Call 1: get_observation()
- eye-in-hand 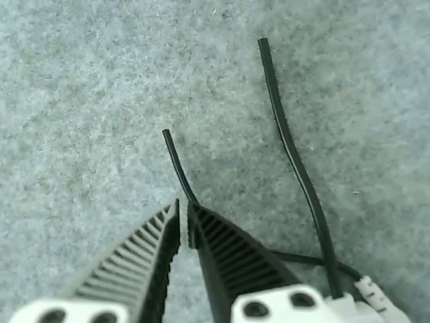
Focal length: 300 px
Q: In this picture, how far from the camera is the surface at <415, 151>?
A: 13.9 cm
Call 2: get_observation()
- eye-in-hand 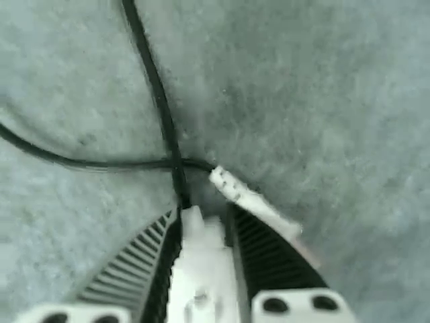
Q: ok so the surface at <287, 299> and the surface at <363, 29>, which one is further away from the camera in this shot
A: the surface at <363, 29>
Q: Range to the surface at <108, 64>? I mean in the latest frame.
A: 10.6 cm
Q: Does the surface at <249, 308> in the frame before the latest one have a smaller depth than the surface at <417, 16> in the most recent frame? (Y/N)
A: Y
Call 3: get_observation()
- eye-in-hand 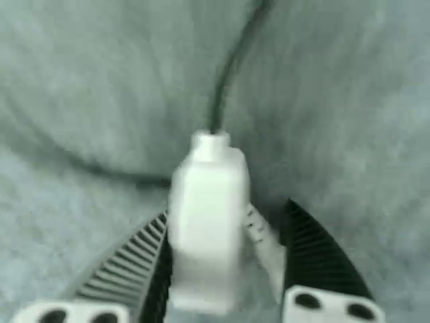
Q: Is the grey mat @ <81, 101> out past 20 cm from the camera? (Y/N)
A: N
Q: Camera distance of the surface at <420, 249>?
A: 12.4 cm
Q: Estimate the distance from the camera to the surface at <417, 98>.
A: 10.5 cm
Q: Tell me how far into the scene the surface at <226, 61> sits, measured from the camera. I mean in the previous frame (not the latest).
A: 10.7 cm
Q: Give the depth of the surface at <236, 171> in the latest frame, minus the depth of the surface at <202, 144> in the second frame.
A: -2.3 cm
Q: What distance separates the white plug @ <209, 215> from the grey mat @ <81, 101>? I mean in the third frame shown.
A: 5.8 cm
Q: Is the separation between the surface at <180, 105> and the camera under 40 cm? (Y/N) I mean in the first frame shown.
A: Y
